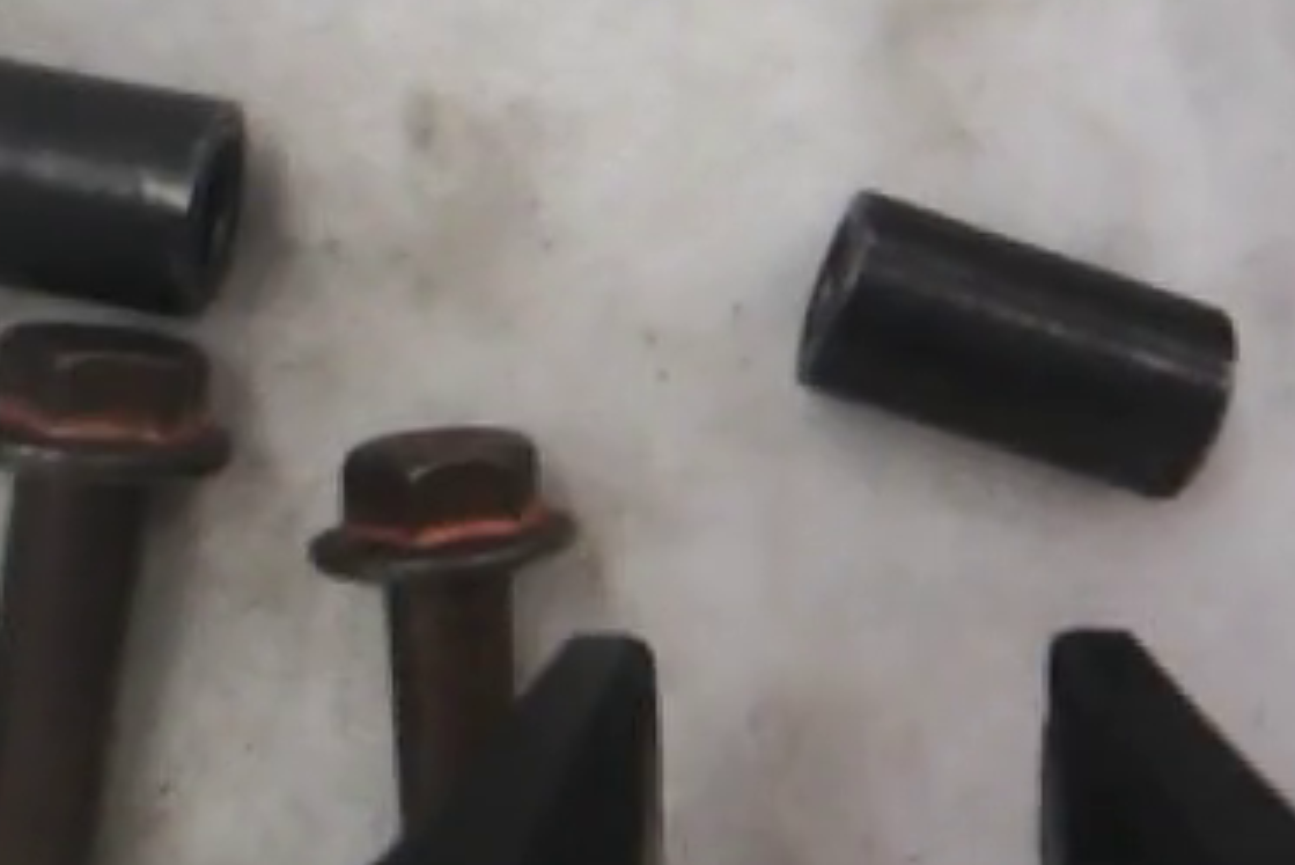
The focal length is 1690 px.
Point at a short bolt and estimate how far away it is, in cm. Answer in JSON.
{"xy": [446, 540], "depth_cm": 13.0}
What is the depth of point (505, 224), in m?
0.145
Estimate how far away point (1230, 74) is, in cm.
15.5
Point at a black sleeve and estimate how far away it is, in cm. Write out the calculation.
Pixel: (1018, 338)
Opposite edges: (989, 443), (1050, 252)
Size in the image = √((1050 − 989)² + (443 − 252)²) = 201 px
Real size ≈ 1.7 cm
Distance = focal length × real size ÷ size in the image = 1690 × 1.7 ÷ 201 = 14.3 cm
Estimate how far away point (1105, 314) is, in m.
0.138
